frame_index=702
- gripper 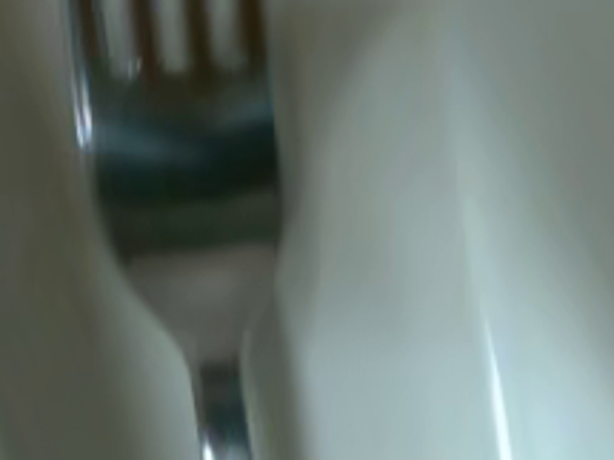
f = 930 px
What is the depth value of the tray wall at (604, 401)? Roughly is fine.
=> 127 millimeters
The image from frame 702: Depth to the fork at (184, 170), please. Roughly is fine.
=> 129 millimeters
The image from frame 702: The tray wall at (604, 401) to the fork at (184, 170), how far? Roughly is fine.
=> 67 millimeters
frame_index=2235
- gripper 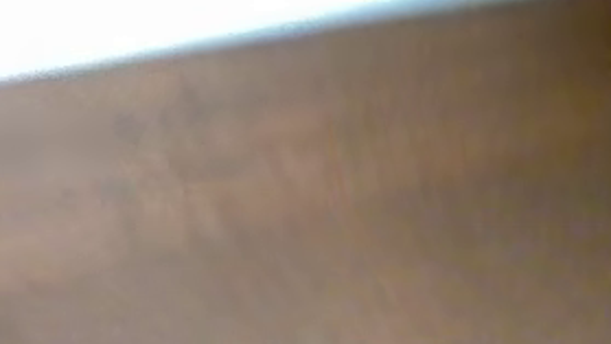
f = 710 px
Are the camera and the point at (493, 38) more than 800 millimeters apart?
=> No
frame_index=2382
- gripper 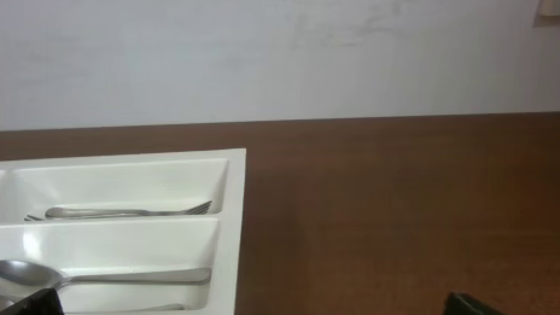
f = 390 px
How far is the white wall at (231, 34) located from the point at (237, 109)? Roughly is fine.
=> 113 millimeters
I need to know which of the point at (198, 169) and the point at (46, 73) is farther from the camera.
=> The point at (46, 73)
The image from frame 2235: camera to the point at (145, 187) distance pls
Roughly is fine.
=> 465 millimeters
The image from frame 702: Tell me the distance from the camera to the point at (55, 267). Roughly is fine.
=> 135 millimeters
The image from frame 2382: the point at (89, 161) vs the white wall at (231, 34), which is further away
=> The white wall at (231, 34)
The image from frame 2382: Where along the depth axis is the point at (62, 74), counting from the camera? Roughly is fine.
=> 582 millimeters
